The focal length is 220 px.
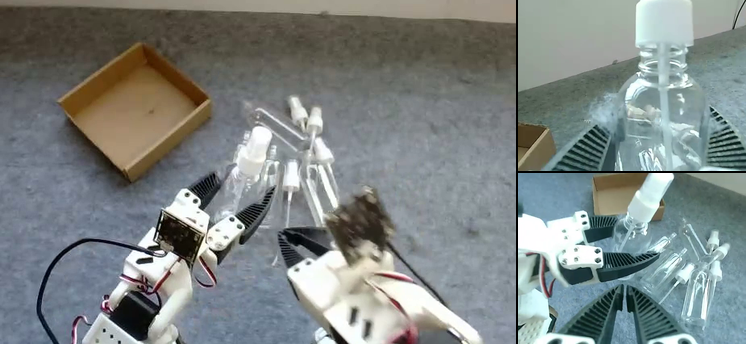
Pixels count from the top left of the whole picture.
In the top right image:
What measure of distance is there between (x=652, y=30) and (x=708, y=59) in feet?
1.476

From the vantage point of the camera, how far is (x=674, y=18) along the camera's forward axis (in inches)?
2.91

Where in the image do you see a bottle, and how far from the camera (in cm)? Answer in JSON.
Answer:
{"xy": [660, 124], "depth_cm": 8.8}

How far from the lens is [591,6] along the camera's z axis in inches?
17.17

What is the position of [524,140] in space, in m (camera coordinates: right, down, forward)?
(-0.142, 0.072, 0.297)

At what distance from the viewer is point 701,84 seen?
0.406 m

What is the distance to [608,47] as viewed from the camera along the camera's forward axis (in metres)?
0.488

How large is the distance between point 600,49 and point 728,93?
271mm

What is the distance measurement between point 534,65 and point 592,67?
0.382 feet

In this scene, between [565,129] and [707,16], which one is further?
[707,16]

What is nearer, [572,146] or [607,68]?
[572,146]

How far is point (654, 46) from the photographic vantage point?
0.252 feet

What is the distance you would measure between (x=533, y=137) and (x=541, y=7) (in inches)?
9.26

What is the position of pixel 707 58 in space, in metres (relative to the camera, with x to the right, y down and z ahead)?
(0.170, -0.062, 0.497)

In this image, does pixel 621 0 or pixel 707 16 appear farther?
pixel 707 16

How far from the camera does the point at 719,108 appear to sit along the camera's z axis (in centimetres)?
34.3

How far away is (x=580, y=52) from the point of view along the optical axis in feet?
1.520

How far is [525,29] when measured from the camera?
0.399 meters
